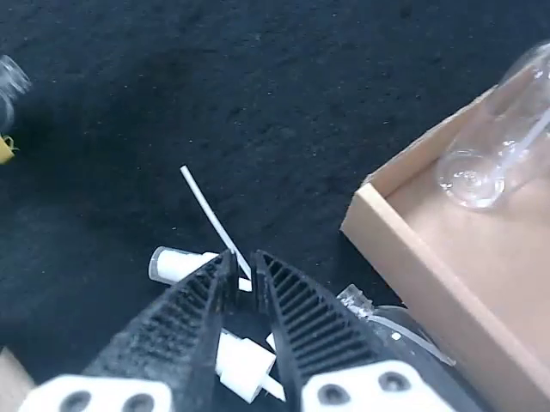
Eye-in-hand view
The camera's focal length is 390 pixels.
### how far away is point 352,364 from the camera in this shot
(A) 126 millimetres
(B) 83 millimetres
B

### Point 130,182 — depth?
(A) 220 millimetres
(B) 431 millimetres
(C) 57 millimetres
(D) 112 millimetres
A

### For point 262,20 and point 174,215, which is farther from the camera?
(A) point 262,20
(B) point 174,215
A

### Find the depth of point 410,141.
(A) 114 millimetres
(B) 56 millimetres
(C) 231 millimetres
C

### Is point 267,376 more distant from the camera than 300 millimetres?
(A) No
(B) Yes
A

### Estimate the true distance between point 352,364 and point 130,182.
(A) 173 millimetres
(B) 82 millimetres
A

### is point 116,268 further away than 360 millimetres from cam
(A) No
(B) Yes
A

